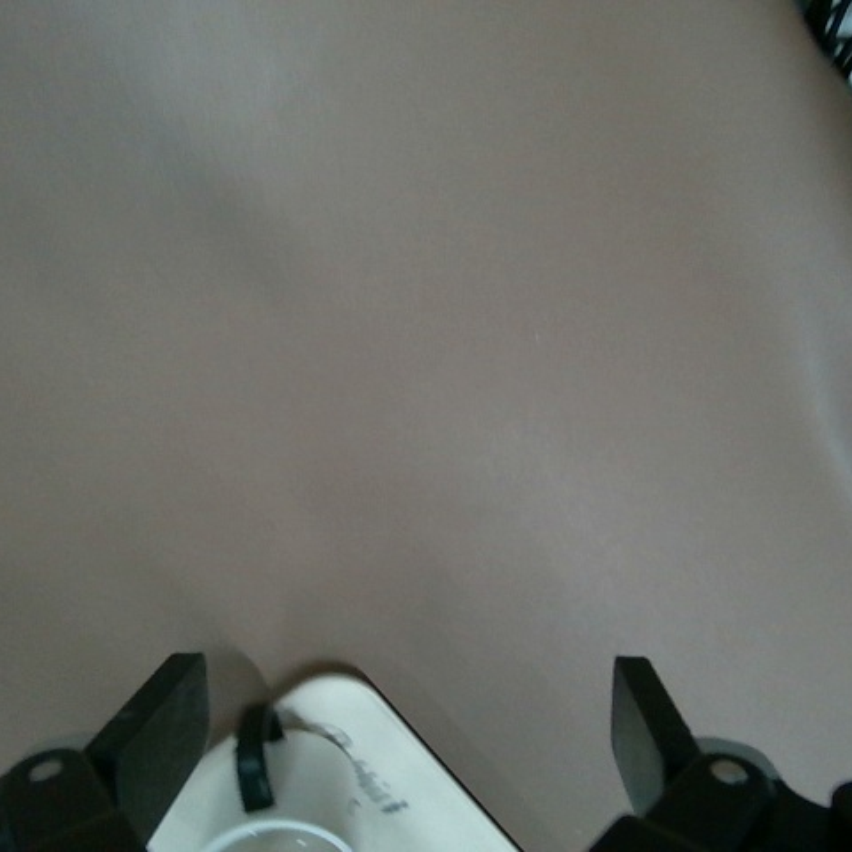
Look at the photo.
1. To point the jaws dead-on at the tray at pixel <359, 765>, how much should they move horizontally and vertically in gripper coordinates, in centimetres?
left 5.0cm / down 17.3cm
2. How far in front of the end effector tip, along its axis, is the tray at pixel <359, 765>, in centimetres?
25.7cm
